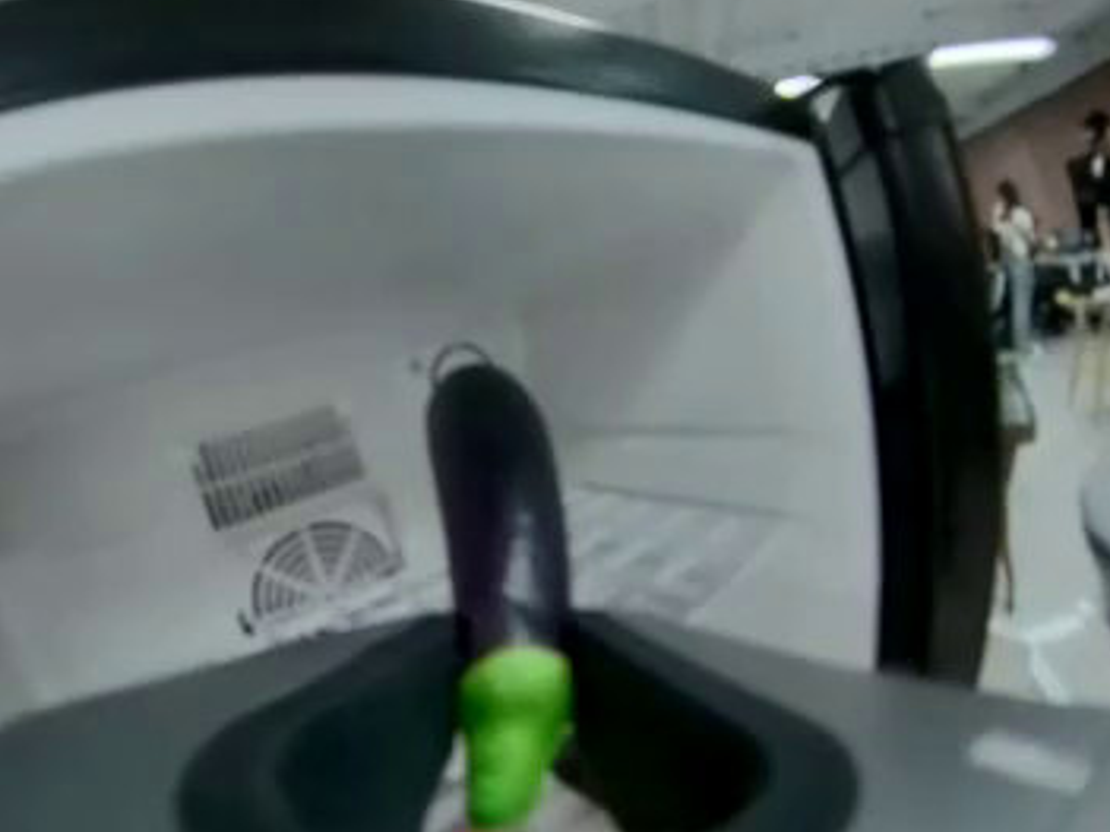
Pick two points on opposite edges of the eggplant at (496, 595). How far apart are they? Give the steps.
True span ~ 2.6 cm
Edge pixels: (455, 600), (568, 588)
Apparent span = sqrt((568 - 455)**2 + (600 - 588)**2) = 114 px
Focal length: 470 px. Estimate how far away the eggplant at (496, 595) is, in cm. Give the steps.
Depth = focal length * true span / apparent span = 470 * 2.6 / 114 = 10.7 cm
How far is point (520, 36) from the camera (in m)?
0.09
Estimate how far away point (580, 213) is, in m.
0.16
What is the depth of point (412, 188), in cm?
10.0
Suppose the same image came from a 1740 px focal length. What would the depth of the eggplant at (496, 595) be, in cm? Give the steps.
Depth = focal length * true span / apparent span = 1740 * 2.6 / 114 = 39.7 cm
